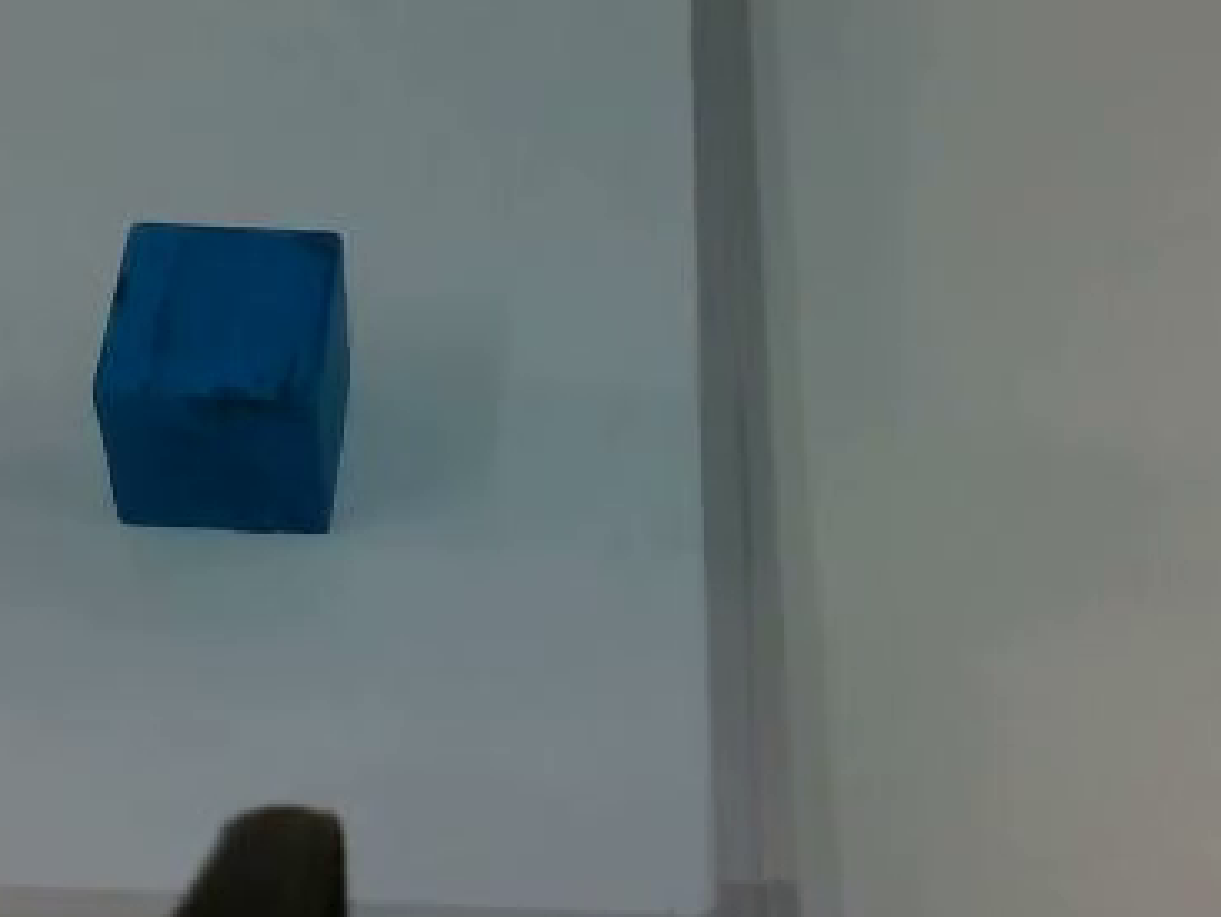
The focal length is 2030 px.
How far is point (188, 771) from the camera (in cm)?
43.1
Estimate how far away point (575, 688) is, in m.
0.44
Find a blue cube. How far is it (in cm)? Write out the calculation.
Location: (225, 338)
Edges: (214, 529), (229, 230)
Span in the image = √((229 − 214)² + (529 − 230)²) = 299 px
Actual span ≈ 6.9 cm
Depth = focal length × actual span / span in the image = 2030 × 6.9 / 299 = 46.8 cm
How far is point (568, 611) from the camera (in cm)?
45.2
